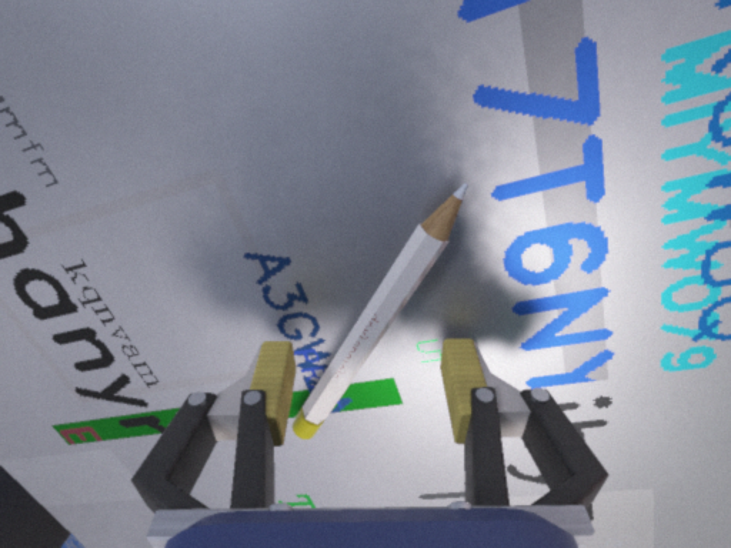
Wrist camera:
* **the pencil located at 380,313 depth from viewpoint (inches):** 5
* **camera proximity the surface at 407,320 vs the surface at 291,112:** surface at 291,112
* **the surface at 386,26 depth (from camera) (inches):** 4
* **camera range to the surface at 528,184 (inches):** 4
* **the surface at 427,306 distance from lens (inches):** 5
* **the surface at 390,69/the surface at 471,346 farther from lens:** surface at 471,346
